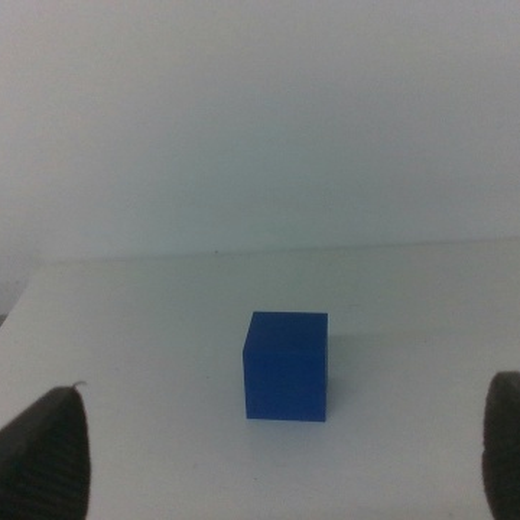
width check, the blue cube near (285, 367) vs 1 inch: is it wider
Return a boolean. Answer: true
